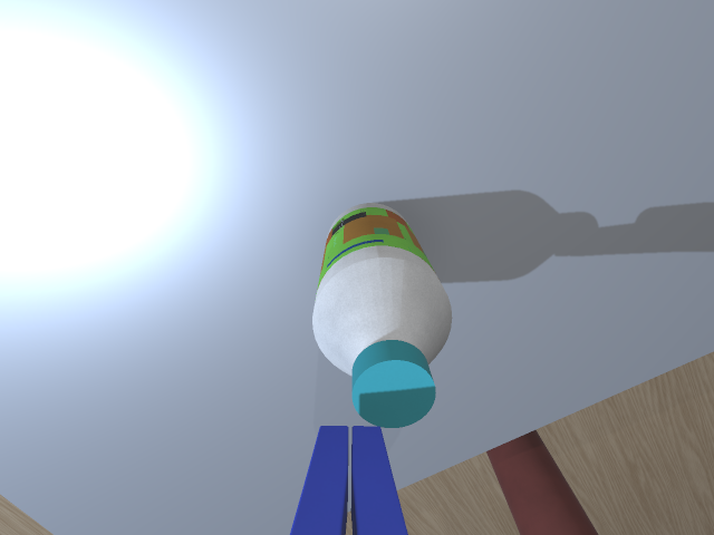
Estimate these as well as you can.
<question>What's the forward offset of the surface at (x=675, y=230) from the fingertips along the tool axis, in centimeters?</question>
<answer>18.8 cm.</answer>
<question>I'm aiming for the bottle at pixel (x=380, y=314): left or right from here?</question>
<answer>Right.</answer>
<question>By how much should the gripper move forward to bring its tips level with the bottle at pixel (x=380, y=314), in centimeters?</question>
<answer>4.1 cm.</answer>
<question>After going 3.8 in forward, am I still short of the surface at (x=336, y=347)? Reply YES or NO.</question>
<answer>NO.</answer>
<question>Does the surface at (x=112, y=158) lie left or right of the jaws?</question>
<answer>Left.</answer>
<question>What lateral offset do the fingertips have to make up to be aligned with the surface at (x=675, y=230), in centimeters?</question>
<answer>Right by 24.9 cm.</answer>
